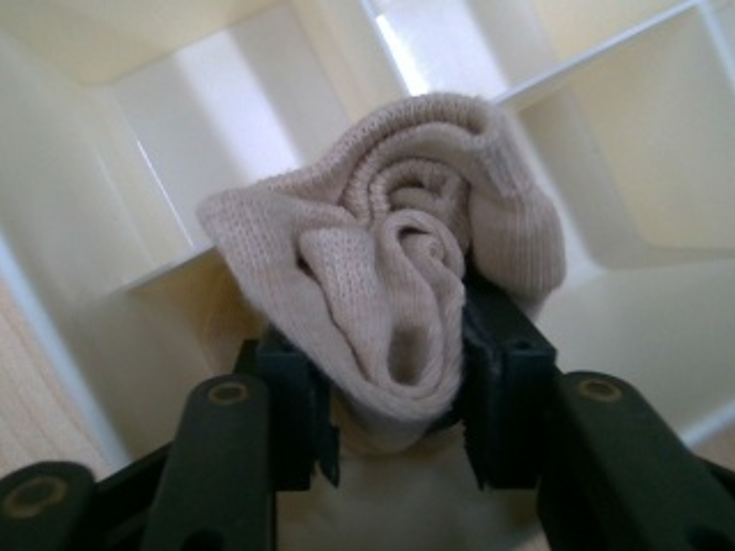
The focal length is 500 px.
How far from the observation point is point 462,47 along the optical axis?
0.14 m

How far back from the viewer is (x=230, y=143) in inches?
5.30

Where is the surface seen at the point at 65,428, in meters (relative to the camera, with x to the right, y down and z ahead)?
(-0.084, 0.042, 0.133)

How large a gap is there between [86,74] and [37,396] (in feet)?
0.29

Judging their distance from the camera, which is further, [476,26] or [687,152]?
[476,26]

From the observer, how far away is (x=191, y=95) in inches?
5.23

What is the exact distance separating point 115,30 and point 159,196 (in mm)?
41

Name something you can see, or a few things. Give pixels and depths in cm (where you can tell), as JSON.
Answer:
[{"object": "box", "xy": [658, 173], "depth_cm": 13.4}, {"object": "rolled beige sock", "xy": [393, 276]}]

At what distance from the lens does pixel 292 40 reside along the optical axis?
13.6 cm

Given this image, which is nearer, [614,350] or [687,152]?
[687,152]

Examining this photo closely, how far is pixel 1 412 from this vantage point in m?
0.13

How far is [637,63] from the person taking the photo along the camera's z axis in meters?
0.12

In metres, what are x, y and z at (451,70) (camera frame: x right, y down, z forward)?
(0.024, -0.058, 0.143)

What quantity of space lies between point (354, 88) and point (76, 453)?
0.419 ft

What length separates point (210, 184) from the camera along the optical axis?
0.13 meters

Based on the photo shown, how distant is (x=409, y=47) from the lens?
0.462 ft

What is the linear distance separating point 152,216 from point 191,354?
0.04 meters
